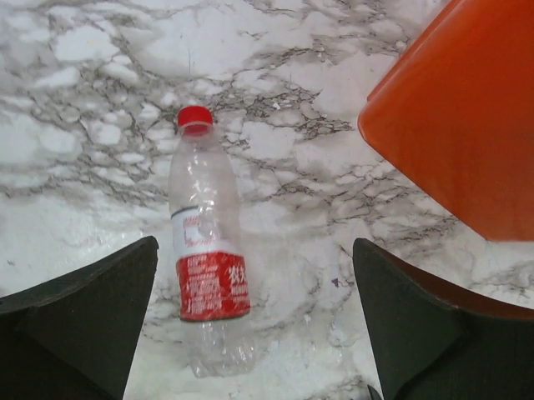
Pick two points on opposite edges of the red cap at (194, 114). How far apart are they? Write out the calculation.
Actual size ~ 3.2 cm
Edges: (178, 116), (211, 114)
Size in the image = sqrt((211 - 178)**2 + (116 - 114)**2) = 33 px
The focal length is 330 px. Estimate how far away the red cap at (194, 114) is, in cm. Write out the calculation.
Depth = focal length * actual size / size in the image = 330 * 3.2 / 33 = 32.0 cm
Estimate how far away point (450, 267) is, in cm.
36.1
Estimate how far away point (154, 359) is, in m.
0.286
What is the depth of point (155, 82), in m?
0.332
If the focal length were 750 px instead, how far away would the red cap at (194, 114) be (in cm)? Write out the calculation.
Depth = focal length * actual size / size in the image = 750 * 3.2 / 33 = 72.7 cm
